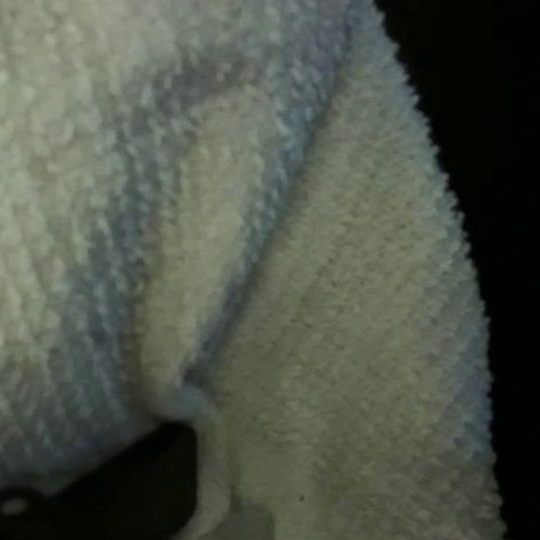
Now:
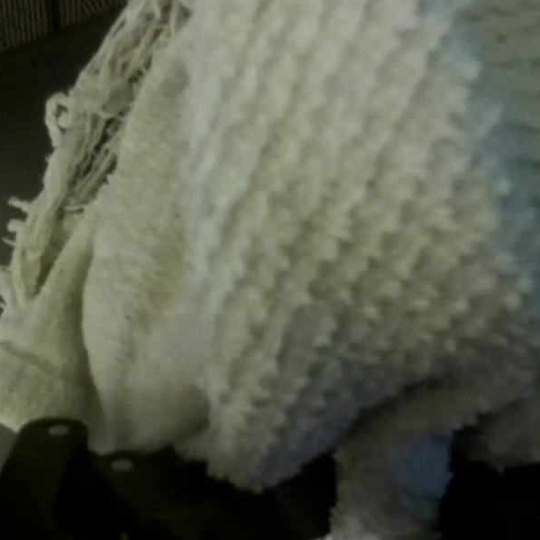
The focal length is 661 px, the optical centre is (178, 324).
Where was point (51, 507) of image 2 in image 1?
on the gripper
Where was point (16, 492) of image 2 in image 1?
on the gripper
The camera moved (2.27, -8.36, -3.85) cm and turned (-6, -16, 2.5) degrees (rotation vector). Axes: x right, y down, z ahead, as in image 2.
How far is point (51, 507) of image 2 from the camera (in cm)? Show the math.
In image 1: it moves with the camera, so can't triangulate
Estimated depth ~ 10.2 cm
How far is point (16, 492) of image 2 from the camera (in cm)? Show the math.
In image 1: it moves with the camera, so can't triangulate
Estimated depth ~ 10.5 cm
